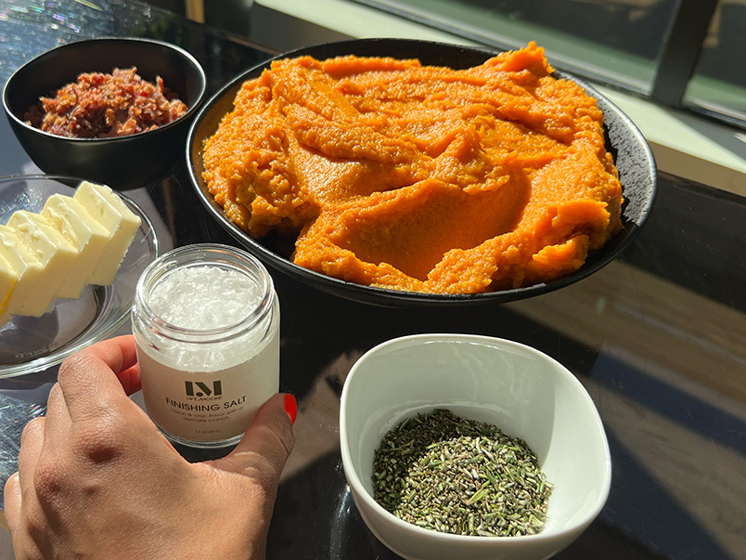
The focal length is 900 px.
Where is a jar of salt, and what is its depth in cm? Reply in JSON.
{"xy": [206, 343], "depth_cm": 35.5}
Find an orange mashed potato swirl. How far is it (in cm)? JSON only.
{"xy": [418, 169], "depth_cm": 44.7}
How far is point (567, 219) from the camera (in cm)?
41.6
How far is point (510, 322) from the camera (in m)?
0.460
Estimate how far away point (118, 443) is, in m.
0.333
